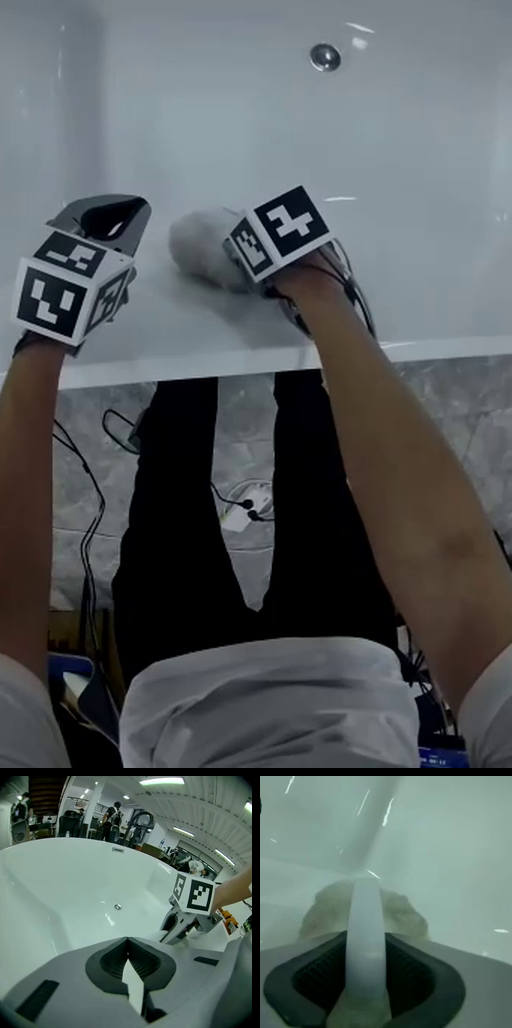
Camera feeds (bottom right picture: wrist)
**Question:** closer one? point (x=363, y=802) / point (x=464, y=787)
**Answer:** point (x=464, y=787)

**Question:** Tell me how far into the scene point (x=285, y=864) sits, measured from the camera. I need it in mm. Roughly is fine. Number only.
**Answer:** 373

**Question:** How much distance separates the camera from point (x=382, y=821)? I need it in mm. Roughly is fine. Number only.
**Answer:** 409

